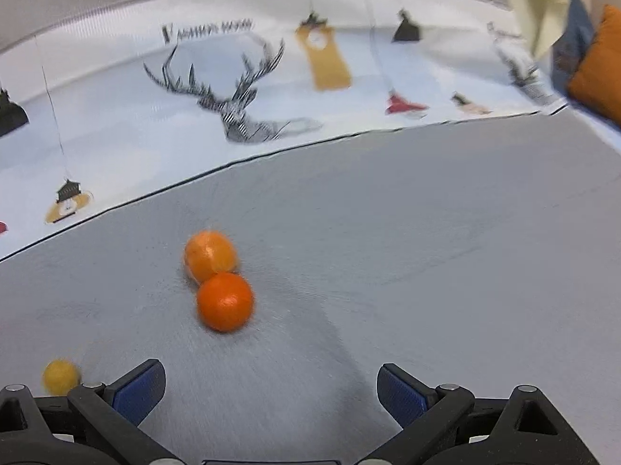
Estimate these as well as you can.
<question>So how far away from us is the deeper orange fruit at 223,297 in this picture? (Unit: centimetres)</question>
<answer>Estimated at 21.1 centimetres.</answer>
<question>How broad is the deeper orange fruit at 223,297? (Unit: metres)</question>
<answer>That'd be about 0.036 metres.</answer>
